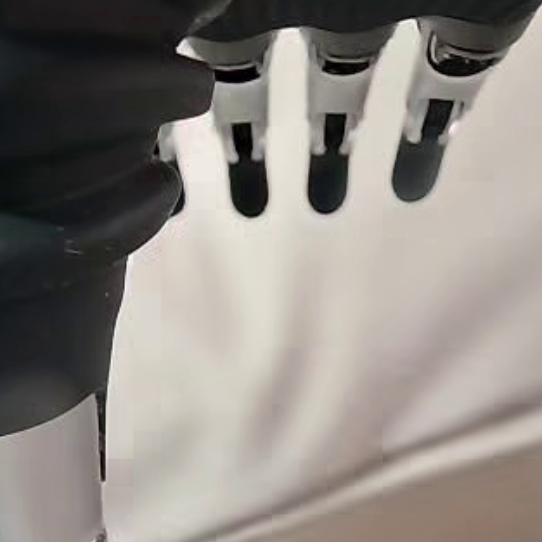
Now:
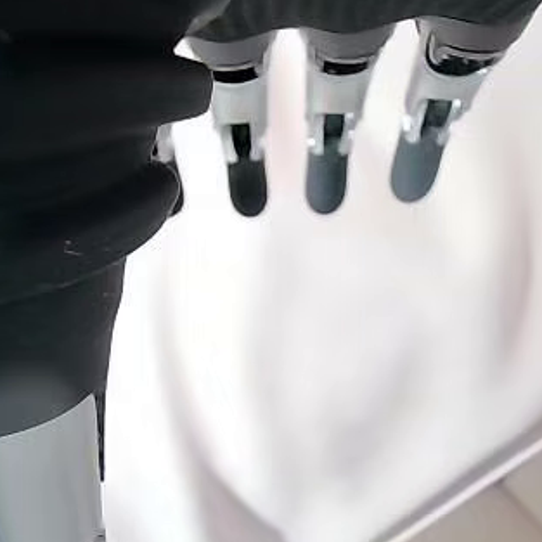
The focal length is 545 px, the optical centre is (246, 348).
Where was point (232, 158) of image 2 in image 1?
on the gripper
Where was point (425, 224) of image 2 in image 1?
[249, 336]
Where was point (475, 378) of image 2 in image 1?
[261, 476]
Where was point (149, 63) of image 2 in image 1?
on the gripper
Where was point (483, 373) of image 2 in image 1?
[269, 473]
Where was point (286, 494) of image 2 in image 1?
hidden
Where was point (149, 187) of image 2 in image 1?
on the gripper
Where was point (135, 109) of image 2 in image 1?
on the gripper
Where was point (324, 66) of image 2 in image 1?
on the gripper
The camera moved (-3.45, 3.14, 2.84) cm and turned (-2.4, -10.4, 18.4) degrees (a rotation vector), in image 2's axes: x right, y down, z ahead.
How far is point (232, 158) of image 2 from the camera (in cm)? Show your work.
In image 1: it moves with the camera, so can't triangulate
Estimated depth ≈ 14.6 cm
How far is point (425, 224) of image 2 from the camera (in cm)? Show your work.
In image 1: (249, 336)
Lens distortion: small
With the camera's turn undone = (249, 336) rotated by (2.4, 10.4, -18.4) degrees = (340, 297)
Disparity in x = 340 − 425 = -85 px
Pixels from centre = 340 − 246 = 94 px
Depth = (focal length × move right − pixels from centre × move ahead) ÷ disparity = (545 × (-3.45) − 94 × 2.84) ÷ (-85) = (-1880.25 − 266.96) ÷ (-85) = -2147.21 ÷ (-85) = 25.3 cm
